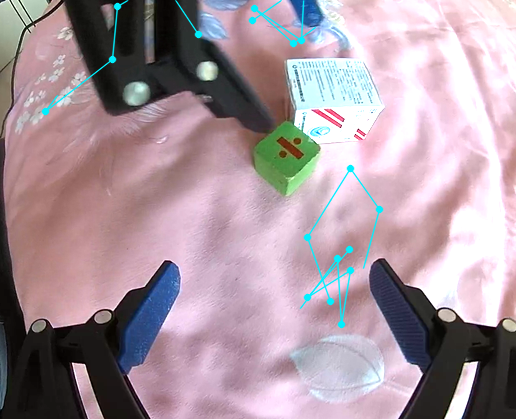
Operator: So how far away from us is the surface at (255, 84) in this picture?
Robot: approximately 18.5 centimetres
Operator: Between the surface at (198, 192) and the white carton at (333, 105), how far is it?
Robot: approximately 9.8 centimetres
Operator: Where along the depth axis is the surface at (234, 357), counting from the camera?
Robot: approximately 13.2 centimetres
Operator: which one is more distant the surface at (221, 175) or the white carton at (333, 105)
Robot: the surface at (221, 175)
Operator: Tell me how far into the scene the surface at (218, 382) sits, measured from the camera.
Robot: approximately 12.6 centimetres
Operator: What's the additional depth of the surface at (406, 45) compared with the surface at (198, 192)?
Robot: approximately 3.0 centimetres
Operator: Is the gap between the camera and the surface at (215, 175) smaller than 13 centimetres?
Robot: no
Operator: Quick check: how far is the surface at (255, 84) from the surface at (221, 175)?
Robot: approximately 8.2 centimetres
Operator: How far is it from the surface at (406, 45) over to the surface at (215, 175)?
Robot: approximately 23.3 centimetres
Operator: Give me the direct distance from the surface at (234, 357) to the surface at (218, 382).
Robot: approximately 2.1 centimetres
